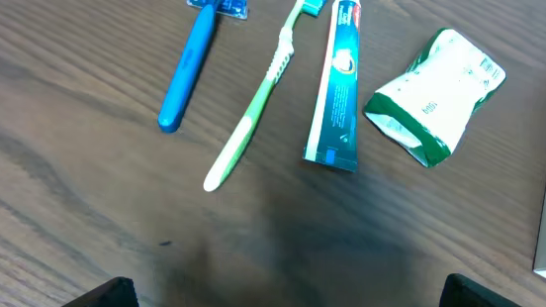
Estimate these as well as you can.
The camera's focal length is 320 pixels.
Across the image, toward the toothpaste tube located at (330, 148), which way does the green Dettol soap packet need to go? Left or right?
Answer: Left
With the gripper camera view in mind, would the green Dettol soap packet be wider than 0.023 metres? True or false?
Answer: True
